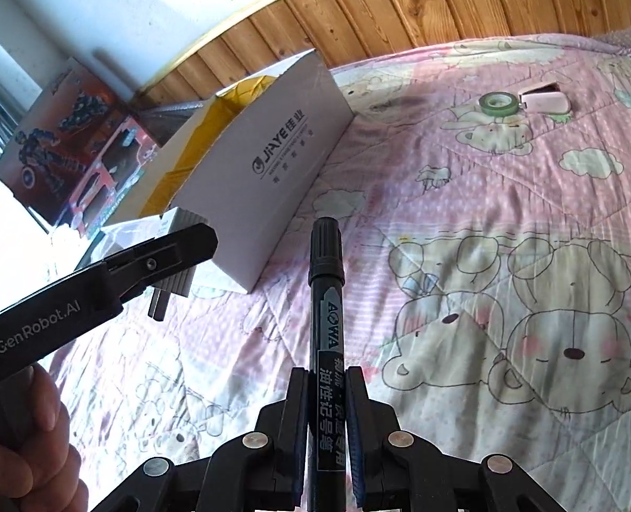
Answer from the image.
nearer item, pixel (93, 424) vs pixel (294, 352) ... Pixel (294, 352).
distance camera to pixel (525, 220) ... 212 mm.
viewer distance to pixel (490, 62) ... 384 mm.
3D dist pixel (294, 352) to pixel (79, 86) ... 1003 mm.
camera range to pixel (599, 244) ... 166 mm.
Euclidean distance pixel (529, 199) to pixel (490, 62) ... 321 mm.
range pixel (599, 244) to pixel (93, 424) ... 597 mm.
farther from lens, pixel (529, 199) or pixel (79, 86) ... Pixel (79, 86).
